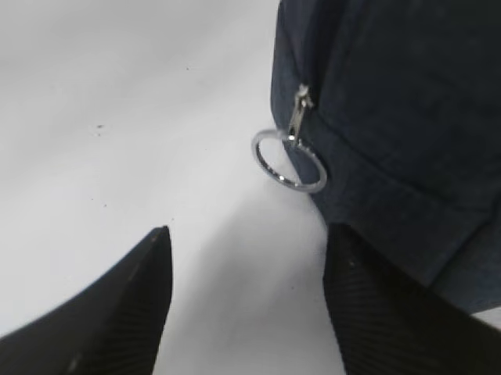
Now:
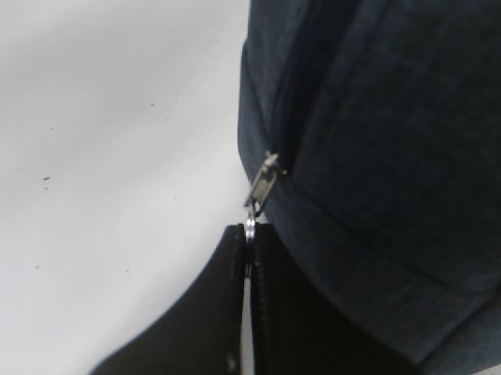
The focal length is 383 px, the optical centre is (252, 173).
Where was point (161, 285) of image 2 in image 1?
[198, 224]
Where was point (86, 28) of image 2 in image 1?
out of view
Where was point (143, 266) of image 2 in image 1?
[183, 208]
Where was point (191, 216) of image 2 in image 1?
[226, 168]
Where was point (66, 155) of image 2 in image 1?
[117, 109]
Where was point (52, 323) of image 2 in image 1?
[105, 249]
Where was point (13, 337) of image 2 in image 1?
[72, 259]
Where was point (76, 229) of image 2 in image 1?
[126, 173]
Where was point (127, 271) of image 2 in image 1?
[169, 211]
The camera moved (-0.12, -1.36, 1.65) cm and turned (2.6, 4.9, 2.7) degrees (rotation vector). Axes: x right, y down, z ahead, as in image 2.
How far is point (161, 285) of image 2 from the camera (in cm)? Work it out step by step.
In image 1: (198, 224)
Lens distortion: small
With the camera's turn undone = (198, 224) rotated by (-2.6, -4.9, -2.7) degrees = (167, 246)
Parallax in y = 246 - 285 = -39 px
Pixels from centre = 246 - 173 = 73 px
Depth = (focal length * move down - pixels from centre * move ahead) / parallax = (383 * (-1.36) - 73 * 1.65) / (-39) = (-520.88 - 120.45) / (-39) = -641.33 / (-39) = 16.4 cm
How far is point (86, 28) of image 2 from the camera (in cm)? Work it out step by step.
In image 1: out of view, so can't triangulate
Estimated depth ~ 26.7 cm
